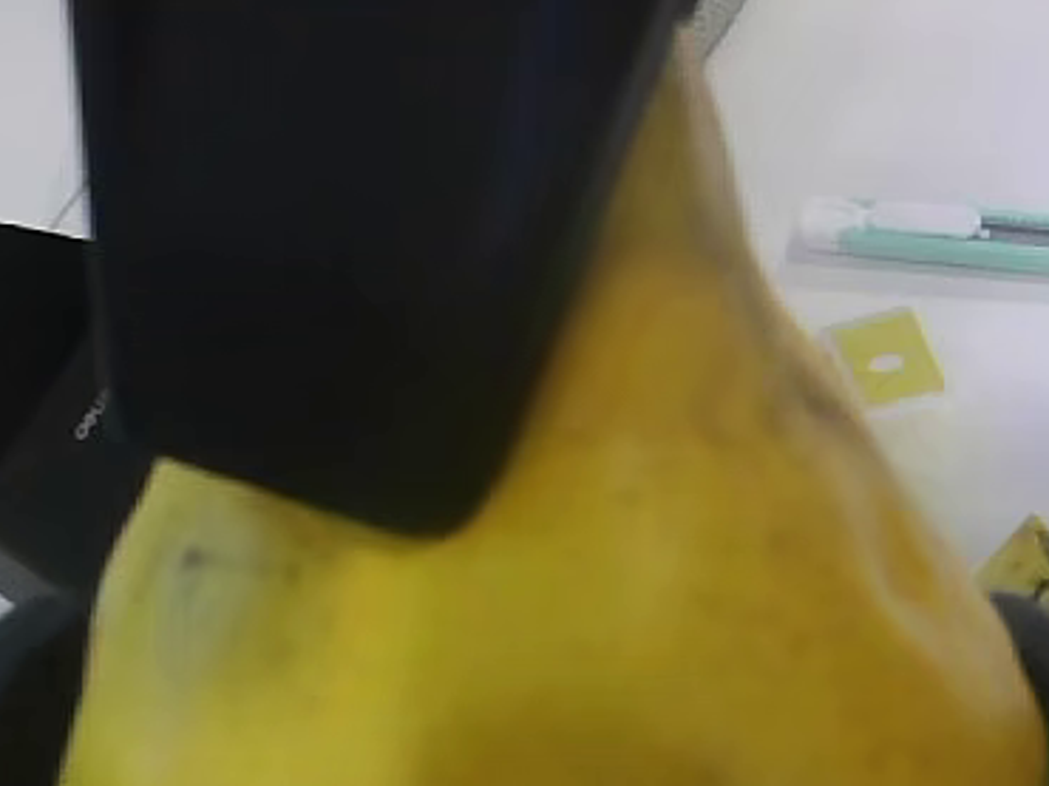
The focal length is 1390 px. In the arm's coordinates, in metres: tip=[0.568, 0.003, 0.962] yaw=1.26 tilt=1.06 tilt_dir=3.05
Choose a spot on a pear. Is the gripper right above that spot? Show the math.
Pear: at (548, 773)
Where the gripper would land: (518, 697)
Offset right in the picture ≈ 0.016 m
Offset up in the picture ≈ -0.022 m
Picture right, in the arm's axes = (cos(yaw), sin(yaw)) = (cos(1.26), sin(1.26)) = (0.306, 0.952)
Picture up, in the arm's axes = (-sin(yaw), cos(yaw)) = (-0.952, 0.306)
Move = offset right * picture right + offset up * picture up = 0.016 * (0.306, 0.952) + (-0.022) * (-0.952, 0.306) = (0.026, 0.009) m
Goal = tip + move = (0.568, 0.003) + (0.026, 0.009) = (0.594, 0.012) m
Length of the move = sqrt(0.026^2 + 0.009^2) = 0.028 m
Lined up (within 0.02 m)? 0.028 >= 0.02, so no
